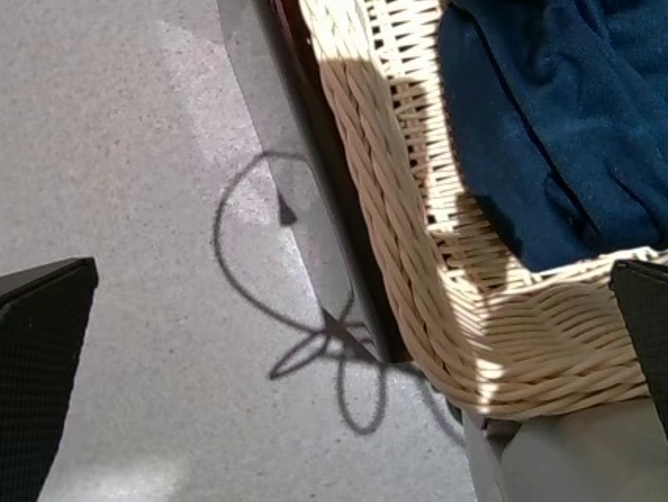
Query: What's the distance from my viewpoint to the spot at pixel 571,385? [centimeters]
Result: The spot at pixel 571,385 sits about 20.9cm away.
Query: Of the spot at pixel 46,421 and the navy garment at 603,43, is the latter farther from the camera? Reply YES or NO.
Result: YES.
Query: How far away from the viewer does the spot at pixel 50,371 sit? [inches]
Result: Its depth is about 3.5in.
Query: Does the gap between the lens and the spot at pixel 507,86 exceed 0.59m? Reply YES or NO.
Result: NO.
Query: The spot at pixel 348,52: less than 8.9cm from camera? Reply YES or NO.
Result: NO.
